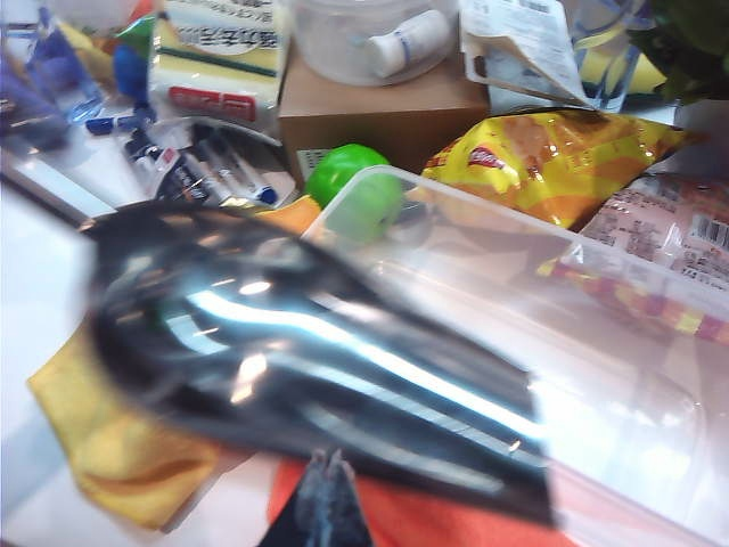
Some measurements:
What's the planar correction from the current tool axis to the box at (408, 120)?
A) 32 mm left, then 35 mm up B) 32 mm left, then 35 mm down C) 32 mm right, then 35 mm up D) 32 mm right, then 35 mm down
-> D)
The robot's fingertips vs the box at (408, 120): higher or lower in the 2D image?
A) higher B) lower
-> B)
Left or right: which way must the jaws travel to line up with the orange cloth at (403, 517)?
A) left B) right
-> B)
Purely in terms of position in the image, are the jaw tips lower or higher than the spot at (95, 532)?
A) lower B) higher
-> B)
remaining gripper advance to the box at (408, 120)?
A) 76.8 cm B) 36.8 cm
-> B)
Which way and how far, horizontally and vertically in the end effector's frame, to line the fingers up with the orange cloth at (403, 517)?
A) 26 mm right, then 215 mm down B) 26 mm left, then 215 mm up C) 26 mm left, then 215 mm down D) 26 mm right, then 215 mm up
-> A)
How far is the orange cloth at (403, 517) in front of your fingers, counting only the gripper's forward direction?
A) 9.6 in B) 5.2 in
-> B)
